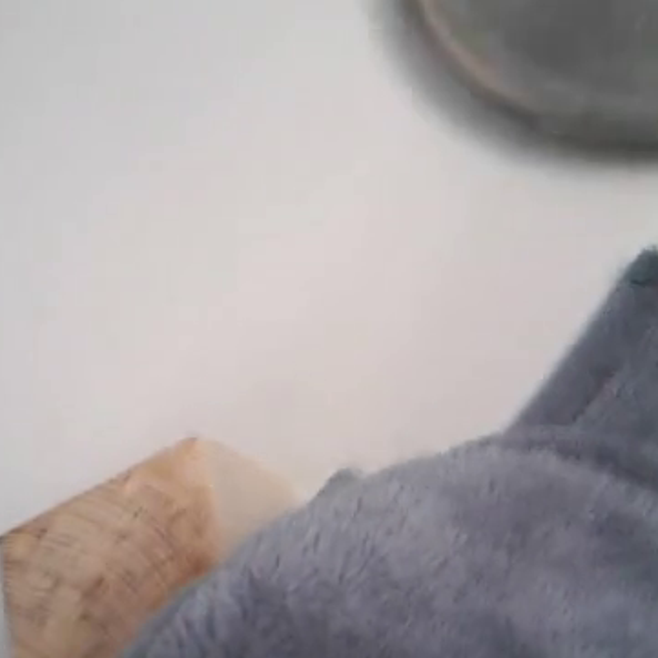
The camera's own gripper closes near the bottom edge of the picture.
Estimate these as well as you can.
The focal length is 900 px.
**Would you say the cube at x=99, y=556 is less than 400 mm from the gripper's fingertips? Answer yes or no.**
Yes.

